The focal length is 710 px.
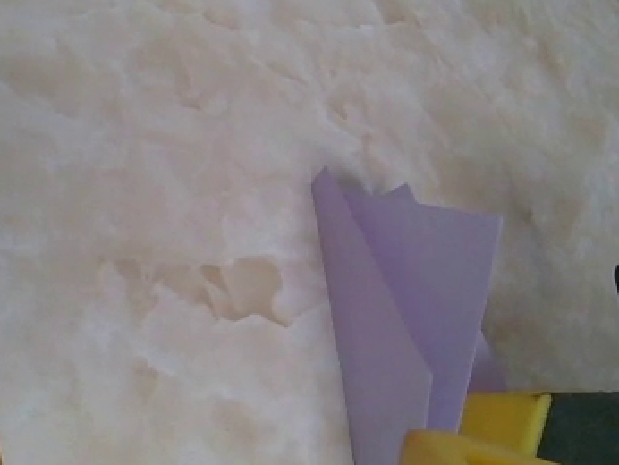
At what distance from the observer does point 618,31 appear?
59.8 centimetres

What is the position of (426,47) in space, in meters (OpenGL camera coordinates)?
(0.064, 0.104, -0.406)

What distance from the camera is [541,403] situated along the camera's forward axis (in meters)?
0.282

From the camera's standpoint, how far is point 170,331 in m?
0.251

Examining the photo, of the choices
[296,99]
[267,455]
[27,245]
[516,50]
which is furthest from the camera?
[516,50]

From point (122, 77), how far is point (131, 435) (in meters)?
0.131

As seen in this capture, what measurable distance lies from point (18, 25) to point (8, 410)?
0.131 m

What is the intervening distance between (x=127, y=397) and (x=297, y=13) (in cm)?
20.0

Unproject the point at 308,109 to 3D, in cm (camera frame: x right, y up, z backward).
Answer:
(-0.1, 5.7, -32.7)

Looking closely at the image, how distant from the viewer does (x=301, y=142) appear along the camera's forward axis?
1.047ft

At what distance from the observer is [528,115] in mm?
466

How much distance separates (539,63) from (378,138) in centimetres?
19.1

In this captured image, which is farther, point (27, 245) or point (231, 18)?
point (231, 18)

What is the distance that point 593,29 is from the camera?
1.860 ft

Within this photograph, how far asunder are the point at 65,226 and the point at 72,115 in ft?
0.136

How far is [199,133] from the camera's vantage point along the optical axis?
0.280m

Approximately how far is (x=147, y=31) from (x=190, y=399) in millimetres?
144

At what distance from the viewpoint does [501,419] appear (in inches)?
11.45

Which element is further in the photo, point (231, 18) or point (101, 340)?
point (231, 18)

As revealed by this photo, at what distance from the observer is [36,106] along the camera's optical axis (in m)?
0.232

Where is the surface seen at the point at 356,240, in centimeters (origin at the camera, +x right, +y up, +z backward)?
(1.9, -0.3, -29.6)

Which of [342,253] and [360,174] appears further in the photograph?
[360,174]

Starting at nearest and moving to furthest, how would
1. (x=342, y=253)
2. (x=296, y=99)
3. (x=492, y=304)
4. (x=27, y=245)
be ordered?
(x=27, y=245) < (x=342, y=253) < (x=296, y=99) < (x=492, y=304)
